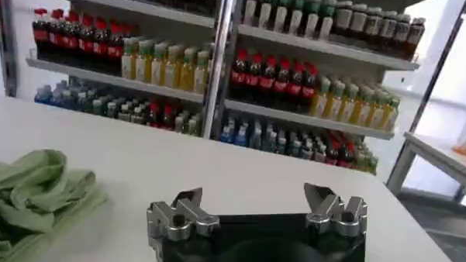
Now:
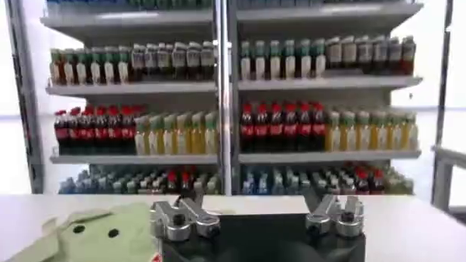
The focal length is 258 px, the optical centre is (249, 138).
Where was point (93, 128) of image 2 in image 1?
[77, 38]
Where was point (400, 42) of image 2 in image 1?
[410, 22]
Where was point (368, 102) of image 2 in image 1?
[361, 77]
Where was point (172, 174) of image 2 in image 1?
[155, 104]
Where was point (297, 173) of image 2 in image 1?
[276, 129]
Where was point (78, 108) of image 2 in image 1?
[61, 11]
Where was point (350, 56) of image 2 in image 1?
[357, 25]
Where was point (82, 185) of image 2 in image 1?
[60, 96]
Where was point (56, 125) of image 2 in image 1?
[34, 24]
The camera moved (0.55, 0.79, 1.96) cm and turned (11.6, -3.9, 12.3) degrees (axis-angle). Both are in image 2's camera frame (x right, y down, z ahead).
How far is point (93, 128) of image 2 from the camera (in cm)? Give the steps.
Same point in image 1: (77, 38)
Lens distortion: small
Corrected for the turn = (77, 38) rotated by (-11.6, 3.9, -12.3) degrees = (97, 130)
Parallax in x = 97 - 93 = 4 px, too small to triangulate
Estimated depth ≈ 132.0 cm
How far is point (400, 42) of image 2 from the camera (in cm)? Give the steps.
Same point in image 1: (410, 22)
Lens distortion: small
Corrected for the turn = (410, 22) rotated by (-11.6, 3.9, -12.3) degrees = (399, 45)
Parallax in y = 45 - 42 = 3 px, too small to triangulate
Estimated depth ≈ 123.1 cm
